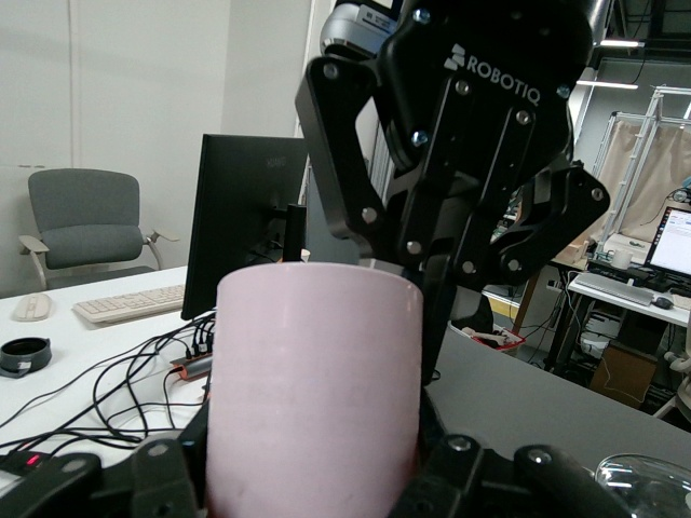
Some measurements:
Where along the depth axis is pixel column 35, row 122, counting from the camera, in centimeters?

~179.9 cm.

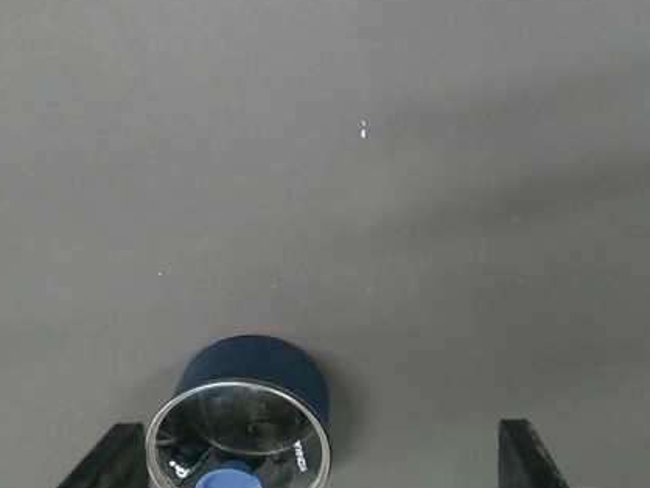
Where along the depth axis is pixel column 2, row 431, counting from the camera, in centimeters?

~67.5 cm.

